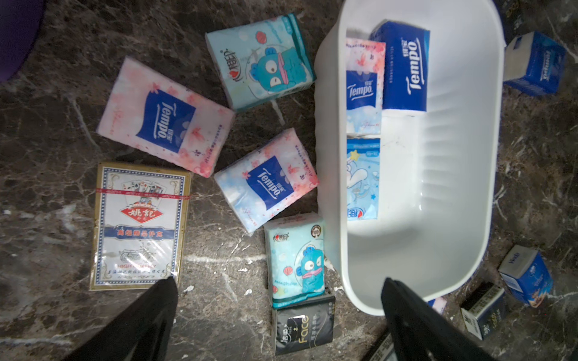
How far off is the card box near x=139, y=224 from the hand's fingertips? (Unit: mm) 120 mm
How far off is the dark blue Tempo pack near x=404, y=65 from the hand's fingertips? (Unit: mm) 199 mm
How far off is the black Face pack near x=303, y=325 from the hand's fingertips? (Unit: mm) 133 mm
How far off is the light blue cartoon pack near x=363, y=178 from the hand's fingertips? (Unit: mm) 124 mm
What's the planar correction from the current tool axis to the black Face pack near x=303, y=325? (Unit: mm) 19 mm right / 121 mm down
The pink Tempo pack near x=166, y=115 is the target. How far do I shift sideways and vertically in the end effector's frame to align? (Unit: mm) 79 mm left / 60 mm up
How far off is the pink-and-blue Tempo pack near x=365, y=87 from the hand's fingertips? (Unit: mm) 158 mm
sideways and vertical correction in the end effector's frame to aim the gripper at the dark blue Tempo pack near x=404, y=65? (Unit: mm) 108 mm right / 88 mm up
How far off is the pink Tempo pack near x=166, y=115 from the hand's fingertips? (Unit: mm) 126 mm
